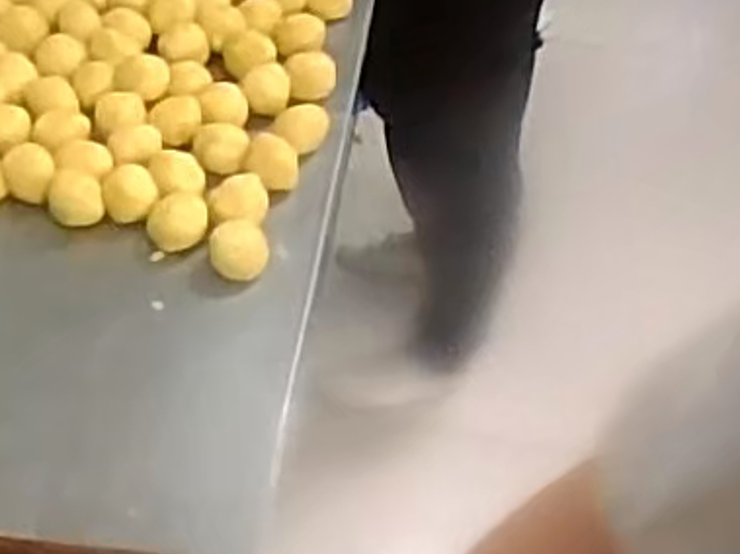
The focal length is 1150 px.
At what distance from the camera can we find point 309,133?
93.8 cm

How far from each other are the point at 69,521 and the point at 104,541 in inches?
0.93

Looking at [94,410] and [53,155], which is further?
[53,155]

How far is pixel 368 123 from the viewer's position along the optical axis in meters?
1.688

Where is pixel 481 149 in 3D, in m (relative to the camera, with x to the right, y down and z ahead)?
(0.151, -0.177, 1.656)

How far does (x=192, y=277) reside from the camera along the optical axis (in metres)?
0.783

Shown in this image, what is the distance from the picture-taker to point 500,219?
5.993 feet

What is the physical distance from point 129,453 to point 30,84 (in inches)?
12.75

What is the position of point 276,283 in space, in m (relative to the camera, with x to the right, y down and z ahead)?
(-0.065, 0.005, 0.796)

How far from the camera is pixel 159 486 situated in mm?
687

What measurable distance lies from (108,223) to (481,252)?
113.3cm

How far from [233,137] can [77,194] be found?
0.128 metres

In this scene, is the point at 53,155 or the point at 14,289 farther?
the point at 53,155

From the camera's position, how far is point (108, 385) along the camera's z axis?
2.413ft

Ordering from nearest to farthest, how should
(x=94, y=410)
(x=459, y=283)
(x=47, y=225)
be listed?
(x=94, y=410) < (x=47, y=225) < (x=459, y=283)

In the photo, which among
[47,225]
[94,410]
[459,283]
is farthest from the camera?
[459,283]

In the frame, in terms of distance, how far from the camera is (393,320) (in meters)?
1.953

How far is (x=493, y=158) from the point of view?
1.706 metres

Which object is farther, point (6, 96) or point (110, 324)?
point (6, 96)

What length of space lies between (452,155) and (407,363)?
1.342 feet

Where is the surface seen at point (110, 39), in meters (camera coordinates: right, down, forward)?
(-0.211, -0.193, 0.930)

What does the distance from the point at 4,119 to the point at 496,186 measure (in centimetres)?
101.9

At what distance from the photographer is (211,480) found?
704 mm
